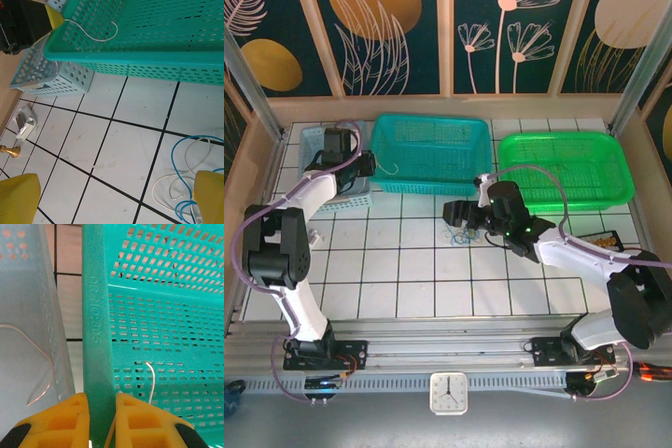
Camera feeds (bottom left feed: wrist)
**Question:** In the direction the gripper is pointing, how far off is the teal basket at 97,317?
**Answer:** About 3.5 centimetres

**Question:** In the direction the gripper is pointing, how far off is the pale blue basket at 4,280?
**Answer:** About 17.2 centimetres

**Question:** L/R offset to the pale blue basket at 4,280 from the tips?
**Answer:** Left: 12.0 centimetres

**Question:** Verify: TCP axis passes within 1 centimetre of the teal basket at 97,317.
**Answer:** Nope

